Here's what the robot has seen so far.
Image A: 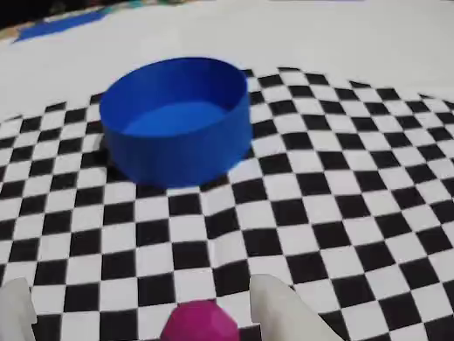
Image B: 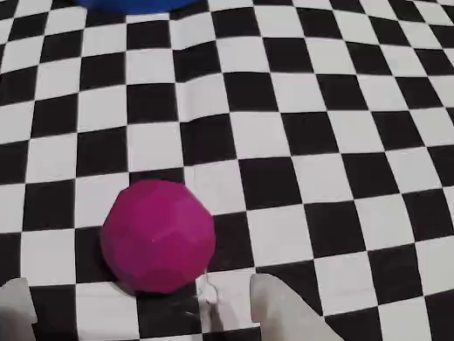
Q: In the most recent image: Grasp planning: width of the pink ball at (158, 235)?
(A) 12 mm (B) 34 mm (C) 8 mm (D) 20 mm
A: B
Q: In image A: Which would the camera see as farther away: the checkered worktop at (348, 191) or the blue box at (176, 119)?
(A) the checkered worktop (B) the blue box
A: B
